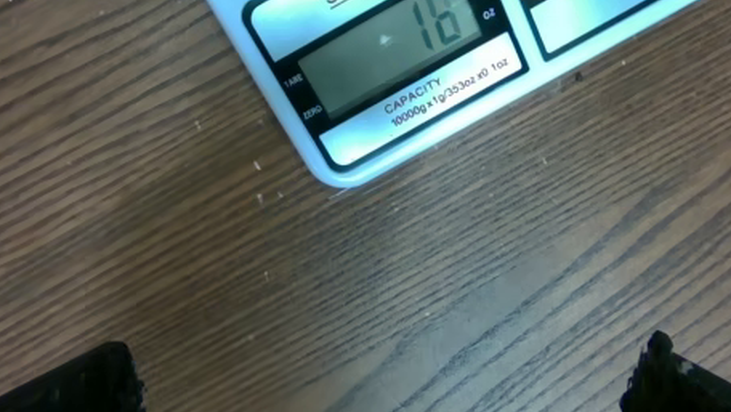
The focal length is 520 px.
the surface at (366, 196) camera distance:
7.0 in
the surface at (343, 334) camera range:
7.5 in
the surface at (209, 363) z-depth:
7.5 in
direct distance the surface at (343, 334)–the surface at (290, 388):
1.1 in
